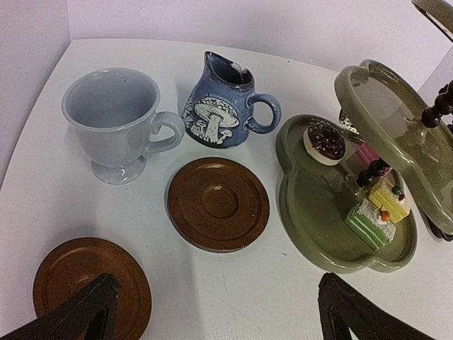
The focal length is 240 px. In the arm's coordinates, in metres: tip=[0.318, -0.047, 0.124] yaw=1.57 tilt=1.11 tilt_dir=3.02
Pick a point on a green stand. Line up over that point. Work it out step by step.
Green stand: pixel (311, 219)
Going straight down, the gripper lands at: (185, 308)
Error right in the image ≈ 0.142 m
Error up in the image ≈ 0.098 m
Image right, in the arm's axes = (cos(yaw), sin(yaw)) = (cos(1.57), sin(1.57)) = (0.001, 1.000)
Image up, in the arm's axes = (-sin(yaw), cos(yaw)) = (-1.000, 0.001)
Move = error right × image right + error up × image up = 0.142 × (0.001, 1.000) + 0.098 × (-1.000, 0.001) = (-0.098, 0.142) m
New position = tip + move = (0.318, -0.047) + (-0.098, 0.142) = (0.220, 0.095) m
Length of the move = √((-0.098)² + 0.142²) = 0.173 m
Lined up before moving (within 0.02 m)? 0.173 ≥ 0.02, so no
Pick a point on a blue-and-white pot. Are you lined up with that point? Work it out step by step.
Blue-and-white pot: pixel (223, 103)
Going straight down, the gripper lands at: (185, 308)
Error right in the image ≈ 0.019 m
Error up in the image ≈ 0.201 m
Image right, in the arm's axes = (cos(yaw), sin(yaw)) = (cos(1.57), sin(1.57)) = (0.001, 1.000)
Image up, in the arm's axes = (-sin(yaw), cos(yaw)) = (-1.000, 0.001)
Move = error right × image right + error up × image up = 0.019 × (0.001, 1.000) + 0.201 × (-1.000, 0.001) = (-0.201, 0.019) m
New position = tip + move = (0.318, -0.047) + (-0.201, 0.019) = (0.117, -0.028) m
Length of the move = √((-0.201)² + 0.019²) = 0.202 m
Lined up (within 0.02 m)? 0.202 ≥ 0.02, so no
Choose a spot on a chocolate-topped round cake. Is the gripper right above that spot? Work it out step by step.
Chocolate-topped round cake: pixel (325, 143)
Going straight down, the gripper lands at: (185, 308)
Error right in the image ≈ 0.171 m
Error up in the image ≈ 0.199 m
Image right, in the arm's axes = (cos(yaw), sin(yaw)) = (cos(1.57), sin(1.57)) = (0.001, 1.000)
Image up, in the arm's axes = (-sin(yaw), cos(yaw)) = (-1.000, 0.001)
Move = error right × image right + error up × image up = 0.171 × (0.001, 1.000) + 0.199 × (-1.000, 0.001) = (-0.199, 0.171) m
New position = tip + move = (0.318, -0.047) + (-0.199, 0.171) = (0.119, 0.124) m
Length of the move = √((-0.199)² + 0.171²) = 0.262 m
Lined up (within 0.02 m)? 0.262 ≥ 0.02, so no
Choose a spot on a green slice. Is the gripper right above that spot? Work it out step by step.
Green slice: pixel (371, 221)
Going straight down, the gripper lands at: (185, 308)
Error right in the image ≈ 0.212 m
Error up in the image ≈ 0.084 m
Image right, in the arm's axes = (cos(yaw), sin(yaw)) = (cos(1.57), sin(1.57)) = (0.001, 1.000)
Image up, in the arm's axes = (-sin(yaw), cos(yaw)) = (-1.000, 0.001)
Move = error right × image right + error up × image up = 0.212 × (0.001, 1.000) + 0.084 × (-1.000, 0.001) = (-0.084, 0.212) m
New position = tip + move = (0.318, -0.047) + (-0.084, 0.212) = (0.234, 0.165) m
Length of the move = √((-0.084)² + 0.212²) = 0.228 m
Lined up (within 0.02 m)? 0.228 ≥ 0.02, so no
